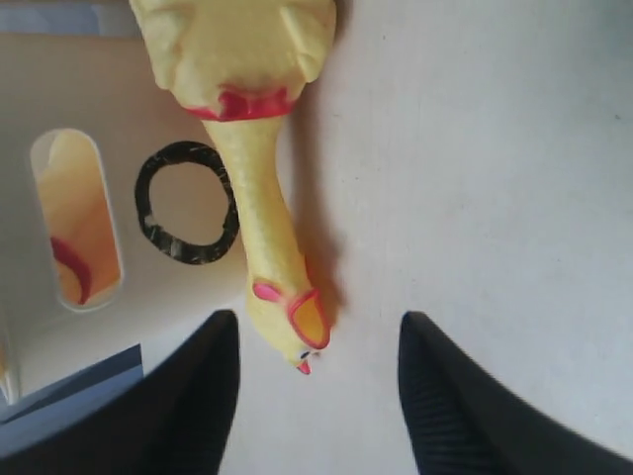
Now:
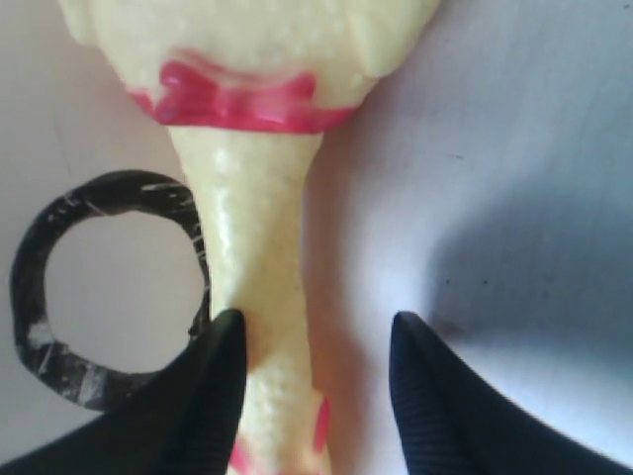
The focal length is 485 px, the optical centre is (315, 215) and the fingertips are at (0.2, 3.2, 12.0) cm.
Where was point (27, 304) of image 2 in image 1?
[142, 206]
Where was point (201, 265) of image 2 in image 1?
[225, 190]
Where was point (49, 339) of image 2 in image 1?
[154, 224]
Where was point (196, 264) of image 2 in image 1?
[222, 189]
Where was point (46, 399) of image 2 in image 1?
[155, 252]
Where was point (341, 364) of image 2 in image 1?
[308, 242]
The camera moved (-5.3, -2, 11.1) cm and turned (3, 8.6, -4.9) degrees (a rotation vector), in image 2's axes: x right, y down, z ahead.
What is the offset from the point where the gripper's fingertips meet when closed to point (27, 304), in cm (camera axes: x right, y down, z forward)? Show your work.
In image 1: (142, 206)
Lens distortion: small
With the camera's turn undone = (142, 206) rotated by (-3, -8.6, 4.9) degrees = (55, 213)
Parallax in y = 213 − 304 = -91 px
Pixels from centre = 213 − 215 = -2 px
Depth = (focal length × move down − pixels from centre × move ahead) ÷ parallax = (485 × (-2) − (-2) × 11.1) ÷ (-91) = (-970 − (-22.2)) ÷ (-91) = -947.8 ÷ (-91) = 10.4 cm
Right of the camera = (x − centre x) × depth ÷ focal length = (27 − 315) × 10.4 ÷ 485 = -6.2 cm
Down from the camera = (y − centre y) × depth ÷ focal length = (304 − 215) × 10.4 ÷ 485 = 1.9 cm
From the fingertips = (right, down, depth) − fingertips = (-6.2, 1.9, 10.4) − (0.2, 3.2, 12.0) = (-6.4, -1.3, -1.6) cm
Would the fingertips close on that exact spot? no
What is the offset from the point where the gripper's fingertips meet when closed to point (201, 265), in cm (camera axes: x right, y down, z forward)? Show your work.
In image 1: (225, 190)
Lens distortion: small
With the camera's turn undone = (225, 190) rotated by (-3, -8.6, 4.9) degrees = (149, 204)
Parallax in y = 204 − 265 = -61 px
Pixels from centre = 204 − 215 = -11 px
Depth = (focal length × move down − pixels from centre × move ahead) ÷ parallax = (485 × (-2) − (-11) × 11.1) ÷ (-61) = (-970 − (-122.1)) ÷ (-61) = -847.9 ÷ (-61) = 13.9 cm
Right of the camera = (x − centre x) × depth ÷ focal length = (201 − 315) × 13.9 ÷ 485 = -3.3 cm
Down from the camera = (y − centre y) × depth ÷ focal length = (265 − 215) × 13.9 ÷ 485 = 1.4 cm
From the fingertips = (right, down, depth) − fingertips = (-3.3, 1.4, 13.9) − (0.2, 3.2, 12.0) = (-3.5, -1.8, 1.9) cm
Would the fingertips close on that exact spot? no
